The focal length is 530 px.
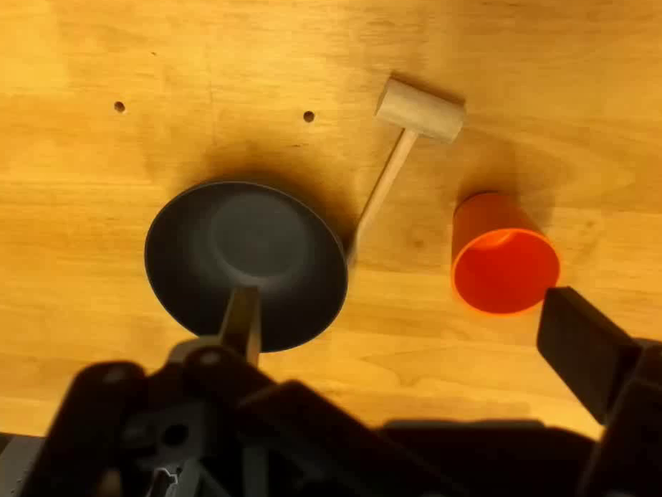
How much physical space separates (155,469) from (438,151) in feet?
1.210

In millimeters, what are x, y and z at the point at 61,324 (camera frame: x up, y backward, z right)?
(-85, -574, -302)

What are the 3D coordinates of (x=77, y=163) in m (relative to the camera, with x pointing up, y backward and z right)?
(0.077, -0.467, -0.231)

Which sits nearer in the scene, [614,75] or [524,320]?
[614,75]

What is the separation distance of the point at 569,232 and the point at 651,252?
72mm

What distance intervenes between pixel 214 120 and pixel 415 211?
0.189m

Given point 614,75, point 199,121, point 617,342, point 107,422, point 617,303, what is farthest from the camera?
point 617,303

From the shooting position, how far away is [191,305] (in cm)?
48.3

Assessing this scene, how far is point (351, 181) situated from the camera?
454 mm

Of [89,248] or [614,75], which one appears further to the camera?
[89,248]

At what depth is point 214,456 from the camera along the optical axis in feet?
0.372

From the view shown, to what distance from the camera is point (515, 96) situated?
40.6 centimetres

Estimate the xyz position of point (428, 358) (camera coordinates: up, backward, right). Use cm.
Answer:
(-11.4, -55.3, 10.0)

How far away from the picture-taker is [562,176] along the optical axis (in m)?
0.437

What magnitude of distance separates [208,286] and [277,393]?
1.377ft

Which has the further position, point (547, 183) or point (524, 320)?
point (524, 320)

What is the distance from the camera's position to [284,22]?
1.282 feet

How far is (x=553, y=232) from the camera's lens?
1.524 feet

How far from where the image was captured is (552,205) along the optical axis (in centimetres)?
45.1

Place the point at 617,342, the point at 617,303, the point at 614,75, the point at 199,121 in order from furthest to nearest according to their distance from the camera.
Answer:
the point at 617,303
the point at 199,121
the point at 614,75
the point at 617,342

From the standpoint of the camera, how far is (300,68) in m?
0.407

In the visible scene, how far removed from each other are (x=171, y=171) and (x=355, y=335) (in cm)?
24.6

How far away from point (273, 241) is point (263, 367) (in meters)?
0.169
